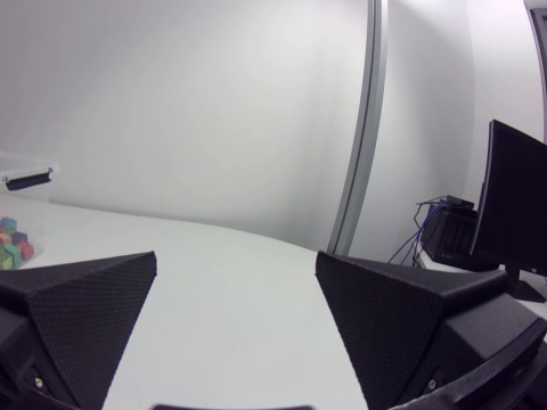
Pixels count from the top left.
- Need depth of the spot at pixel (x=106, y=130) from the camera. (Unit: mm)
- Maybe 625 mm.
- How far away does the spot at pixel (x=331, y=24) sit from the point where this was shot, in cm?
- I'd say 80.5 cm.
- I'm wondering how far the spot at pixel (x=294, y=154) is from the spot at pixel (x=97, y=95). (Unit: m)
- It comes to 0.673 m.
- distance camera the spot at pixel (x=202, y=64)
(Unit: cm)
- 68.4 cm.
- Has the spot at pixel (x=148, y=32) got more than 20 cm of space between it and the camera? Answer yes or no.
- yes
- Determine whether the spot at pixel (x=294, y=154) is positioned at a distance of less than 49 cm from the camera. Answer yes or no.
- no
